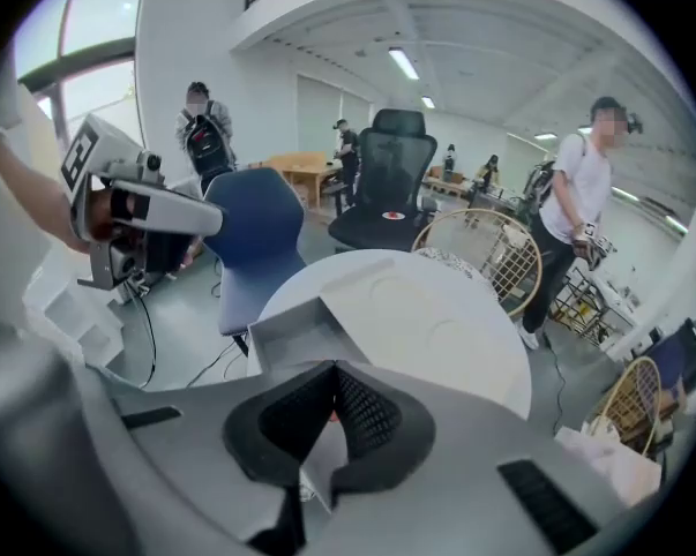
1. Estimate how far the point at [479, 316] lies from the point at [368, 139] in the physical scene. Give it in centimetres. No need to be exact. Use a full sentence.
The direct distance between the point at [368, 139] and the point at [479, 316] works out to 124 cm.
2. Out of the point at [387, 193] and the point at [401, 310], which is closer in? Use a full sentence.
Between the point at [387, 193] and the point at [401, 310], the one closer to the camera is the point at [401, 310].
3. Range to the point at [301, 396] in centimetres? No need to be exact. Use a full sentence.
The distance between the lens and the point at [301, 396] is 7 cm.
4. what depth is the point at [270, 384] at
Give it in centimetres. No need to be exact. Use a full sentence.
From the viewpoint of this photo, the point at [270, 384] is 7 cm away.
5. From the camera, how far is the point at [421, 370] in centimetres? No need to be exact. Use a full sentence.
The point at [421, 370] appears at a camera distance of 16 cm.
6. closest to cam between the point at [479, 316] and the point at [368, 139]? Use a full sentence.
Of the point at [479, 316] and the point at [368, 139], nearest the camera position is the point at [479, 316].
